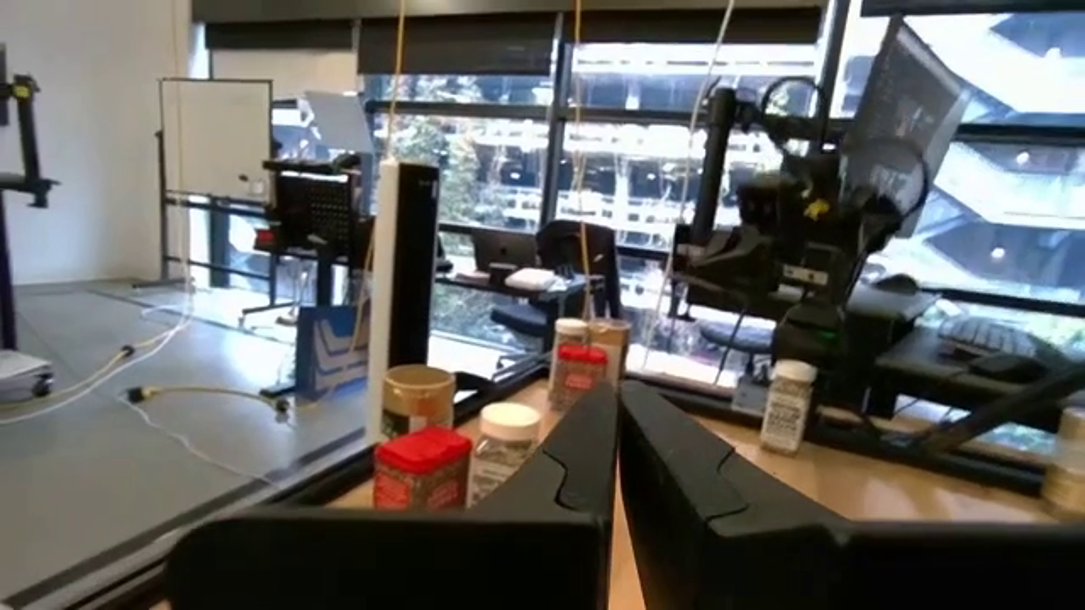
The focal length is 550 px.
Q1. Is `depth(the white lid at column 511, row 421) - depth(the white-lidded jar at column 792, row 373)` positive or negative?
A1. Negative.

Q2. Suppose a lens blur is added that grows stronger with distance from the camera. Which of the white-lidded jar or the white lid would be more blurred?
A2. The white-lidded jar.

Q3. If someone blew on the white-lidded jar from the side facing the middle of the photo, which way would it drift in the image, right or left?
A3. Right.

Q4. If the white-lidded jar tows the white lid behind it, which way is the pair heading in the image, left or right?
A4. Right.

